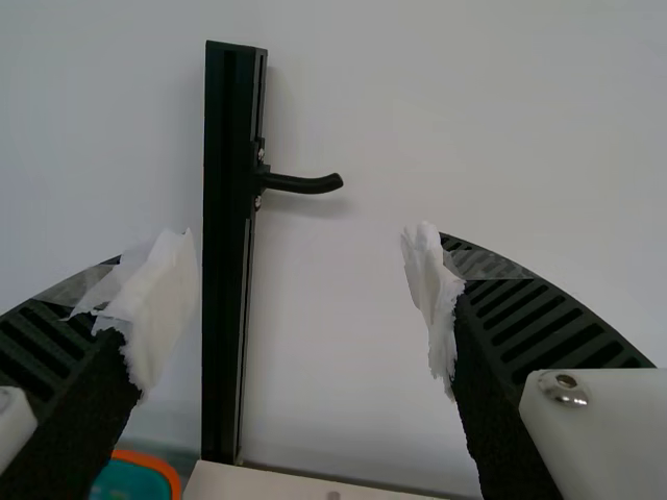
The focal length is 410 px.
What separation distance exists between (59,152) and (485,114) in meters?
0.43

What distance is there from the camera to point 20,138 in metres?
0.42

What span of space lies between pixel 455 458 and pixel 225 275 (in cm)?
38.4

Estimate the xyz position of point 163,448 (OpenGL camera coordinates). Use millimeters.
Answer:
(-238, -286, -559)

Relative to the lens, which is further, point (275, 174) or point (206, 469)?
point (206, 469)

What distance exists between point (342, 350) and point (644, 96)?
394 millimetres

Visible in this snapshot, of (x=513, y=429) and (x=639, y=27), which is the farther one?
(x=639, y=27)

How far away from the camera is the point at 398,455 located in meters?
0.53

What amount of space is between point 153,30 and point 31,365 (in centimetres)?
38.4

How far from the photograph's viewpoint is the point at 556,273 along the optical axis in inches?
16.91

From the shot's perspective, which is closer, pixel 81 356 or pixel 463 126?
pixel 81 356

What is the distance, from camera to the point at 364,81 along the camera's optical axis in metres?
0.38

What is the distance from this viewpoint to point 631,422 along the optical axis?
0.06 m

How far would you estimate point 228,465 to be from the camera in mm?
504

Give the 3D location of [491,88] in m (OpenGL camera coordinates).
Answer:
(0.145, 0.142, -0.371)

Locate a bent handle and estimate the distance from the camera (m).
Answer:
(303,183), 0.378 m

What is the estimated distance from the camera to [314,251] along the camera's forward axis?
44.1 centimetres

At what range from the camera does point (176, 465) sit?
561 mm
